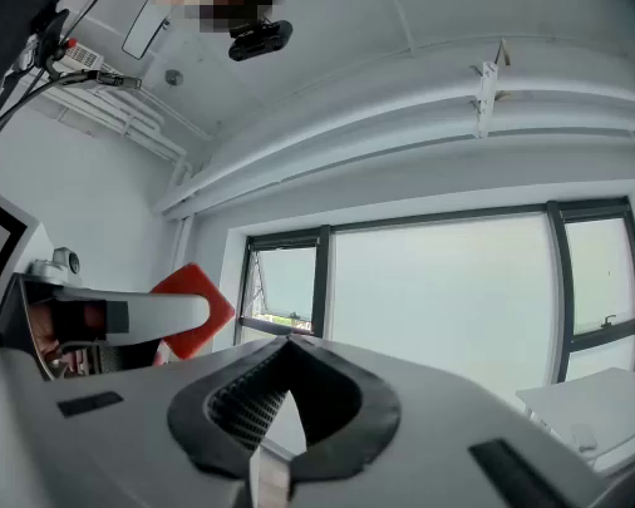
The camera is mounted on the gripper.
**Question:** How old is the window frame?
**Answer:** The photo can't show how old the window frame is.

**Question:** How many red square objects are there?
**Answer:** There is one red square object.

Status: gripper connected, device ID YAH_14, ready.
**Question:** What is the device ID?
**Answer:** The device ID is YAH_14.

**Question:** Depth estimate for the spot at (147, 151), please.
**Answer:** 5 ft

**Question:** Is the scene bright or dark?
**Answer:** Bright, with daylight.

